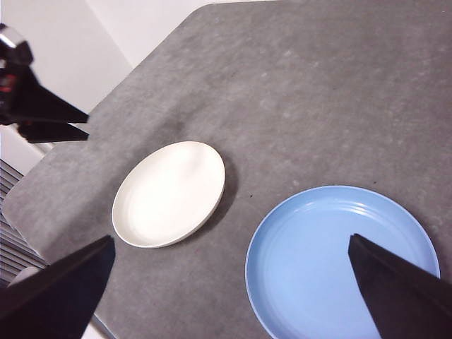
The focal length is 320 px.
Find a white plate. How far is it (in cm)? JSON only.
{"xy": [170, 193], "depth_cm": 52.9}
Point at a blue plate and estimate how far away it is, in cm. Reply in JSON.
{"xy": [342, 262], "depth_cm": 36.2}
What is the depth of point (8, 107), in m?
0.324
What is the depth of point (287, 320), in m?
0.346
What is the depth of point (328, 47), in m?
0.603
